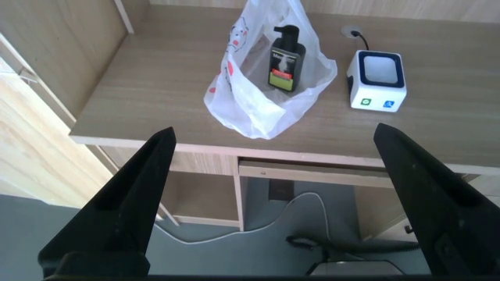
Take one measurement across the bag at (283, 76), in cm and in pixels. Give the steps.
True size ≈ 18.2 cm
Edges: (228, 42), (317, 97)
Size in the image = sqrt((317 - 228)^2 + (97 - 42)^2) = 105 px
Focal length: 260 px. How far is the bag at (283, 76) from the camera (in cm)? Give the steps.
Depth = focal length * true size / size in the image = 260 * 18.2 / 105 = 45.1 cm
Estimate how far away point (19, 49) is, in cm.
40.8
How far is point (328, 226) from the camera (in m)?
1.08
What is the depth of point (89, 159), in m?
0.65
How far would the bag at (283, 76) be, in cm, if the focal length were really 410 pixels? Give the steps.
Depth = focal length * true size / size in the image = 410 * 18.2 / 105 = 71.1 cm
